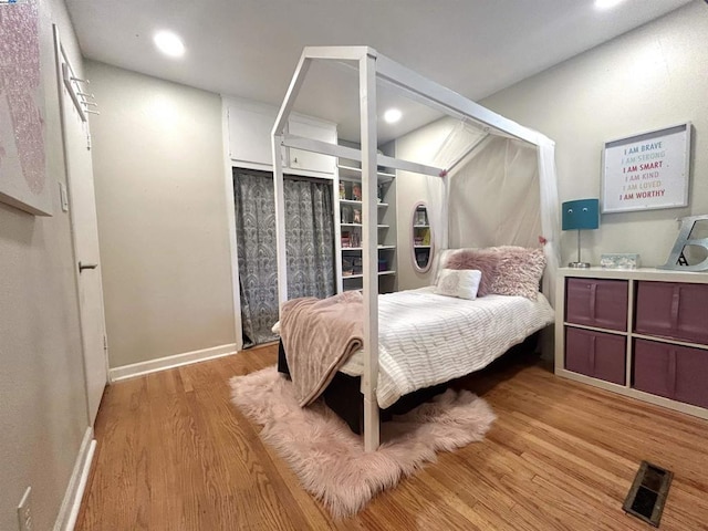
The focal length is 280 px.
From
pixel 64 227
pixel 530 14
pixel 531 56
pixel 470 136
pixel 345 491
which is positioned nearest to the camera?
pixel 345 491

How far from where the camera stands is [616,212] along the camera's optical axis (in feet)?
7.16

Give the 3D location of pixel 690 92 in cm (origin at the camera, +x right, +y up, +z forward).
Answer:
(221, 113, 186)

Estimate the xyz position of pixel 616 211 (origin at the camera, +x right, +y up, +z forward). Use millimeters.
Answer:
(2015, 411, 2176)

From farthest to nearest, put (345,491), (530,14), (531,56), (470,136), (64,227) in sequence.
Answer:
(470,136) → (531,56) → (530,14) → (64,227) → (345,491)

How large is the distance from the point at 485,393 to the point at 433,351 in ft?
2.55

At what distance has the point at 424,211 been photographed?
145 inches

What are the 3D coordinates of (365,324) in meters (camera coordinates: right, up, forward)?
(0.05, -0.28, 1.33)

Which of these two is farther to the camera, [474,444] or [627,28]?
[627,28]

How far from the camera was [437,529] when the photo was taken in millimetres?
1034

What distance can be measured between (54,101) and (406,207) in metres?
3.33

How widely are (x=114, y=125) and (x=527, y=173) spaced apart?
359cm

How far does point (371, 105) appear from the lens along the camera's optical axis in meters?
1.28

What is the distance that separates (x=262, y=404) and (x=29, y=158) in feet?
5.42

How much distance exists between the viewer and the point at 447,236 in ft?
10.8

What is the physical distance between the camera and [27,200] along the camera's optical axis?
2.91 feet

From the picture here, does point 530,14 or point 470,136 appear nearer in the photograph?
point 530,14

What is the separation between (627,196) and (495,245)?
3.47 feet

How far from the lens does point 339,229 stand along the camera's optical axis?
11.7 feet

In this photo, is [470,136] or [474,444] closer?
[474,444]

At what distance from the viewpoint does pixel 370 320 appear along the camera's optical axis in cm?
132

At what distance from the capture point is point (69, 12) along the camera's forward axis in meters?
1.78

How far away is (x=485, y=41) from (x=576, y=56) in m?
0.86
